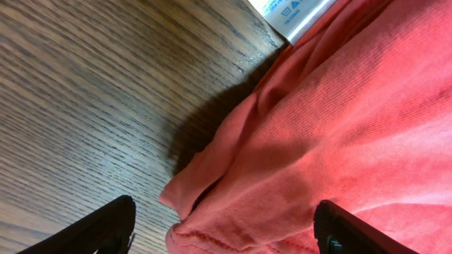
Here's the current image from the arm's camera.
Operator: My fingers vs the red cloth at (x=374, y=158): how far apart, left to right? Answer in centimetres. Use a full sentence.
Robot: The lateral move that lines the hand up with the red cloth at (x=374, y=158) is 7.7 cm to the right.
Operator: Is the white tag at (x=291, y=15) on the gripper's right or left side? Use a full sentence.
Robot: The white tag at (x=291, y=15) is positioned to the gripper's right.
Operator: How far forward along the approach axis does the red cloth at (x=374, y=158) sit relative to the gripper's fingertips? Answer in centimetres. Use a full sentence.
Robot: The along-axis distance from the fingertips to the red cloth at (x=374, y=158) works out to 2.8 cm.
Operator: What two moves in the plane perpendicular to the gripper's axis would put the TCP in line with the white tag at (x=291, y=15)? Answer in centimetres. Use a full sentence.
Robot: To line the gripper up with the white tag at (x=291, y=15) in its own frame, it should move 2.8 cm to the right and 7.2 cm up.
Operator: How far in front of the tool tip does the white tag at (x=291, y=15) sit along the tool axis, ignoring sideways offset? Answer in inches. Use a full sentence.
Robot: Along the gripper's pointing direction, the white tag at (x=291, y=15) lies ahead of the fingertips by 1.4 in.
